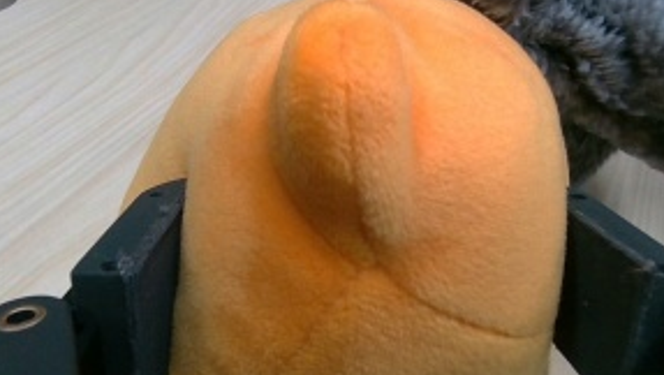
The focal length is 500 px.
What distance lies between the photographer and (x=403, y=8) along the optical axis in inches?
3.20

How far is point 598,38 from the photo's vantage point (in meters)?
0.133

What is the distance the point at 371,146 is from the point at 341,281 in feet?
0.063

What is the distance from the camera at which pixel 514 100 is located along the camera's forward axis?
7.6 cm

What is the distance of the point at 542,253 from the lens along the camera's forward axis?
7.6cm

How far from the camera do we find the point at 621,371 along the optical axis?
7.5 cm

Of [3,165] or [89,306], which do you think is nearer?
[89,306]

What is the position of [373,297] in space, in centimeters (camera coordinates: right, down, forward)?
(0.6, 1.5, 7.0)

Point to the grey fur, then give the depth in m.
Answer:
[588, 49], 0.134 m

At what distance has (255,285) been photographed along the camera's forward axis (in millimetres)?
74

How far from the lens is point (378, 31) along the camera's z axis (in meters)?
0.070

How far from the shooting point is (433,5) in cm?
8.3

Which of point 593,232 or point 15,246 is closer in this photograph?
point 593,232

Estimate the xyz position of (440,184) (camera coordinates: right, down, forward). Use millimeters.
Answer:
(15, 0, 70)

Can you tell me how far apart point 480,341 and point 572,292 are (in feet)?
0.085

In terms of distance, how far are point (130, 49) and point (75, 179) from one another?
4.94 inches

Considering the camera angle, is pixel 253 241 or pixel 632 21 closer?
pixel 253 241

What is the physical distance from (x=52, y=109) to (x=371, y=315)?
27.4 cm

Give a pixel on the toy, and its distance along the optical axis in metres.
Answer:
[369, 202], 0.068 metres
